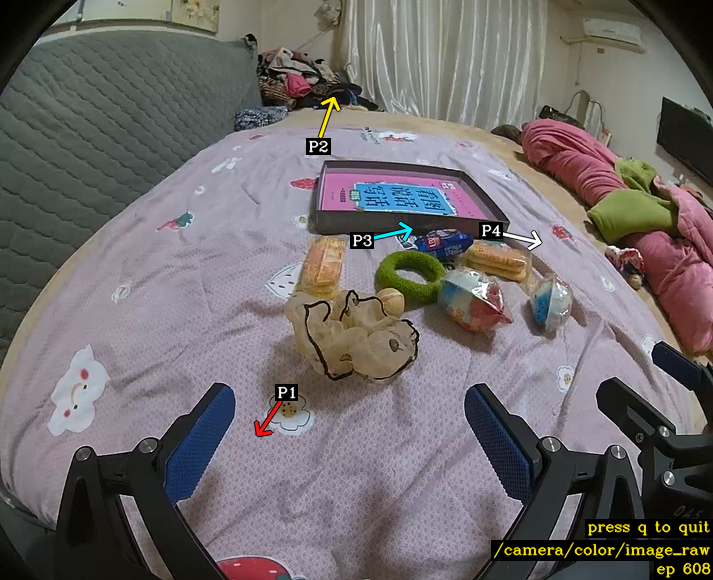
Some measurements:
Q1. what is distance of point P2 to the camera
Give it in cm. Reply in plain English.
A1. The depth of point P2 is 155 cm.

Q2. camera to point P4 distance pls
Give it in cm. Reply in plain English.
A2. From the viewpoint of this photo, point P4 is 38 cm away.

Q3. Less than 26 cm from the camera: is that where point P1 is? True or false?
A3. True

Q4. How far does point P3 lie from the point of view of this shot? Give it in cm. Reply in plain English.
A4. The image puts point P3 at a depth of 38 cm.

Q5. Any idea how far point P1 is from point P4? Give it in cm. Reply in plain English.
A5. Point P1 and point P4 are 48 cm apart.

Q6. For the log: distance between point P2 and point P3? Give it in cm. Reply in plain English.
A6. Measured point to point, point P2 and point P3 are 180 cm apart.

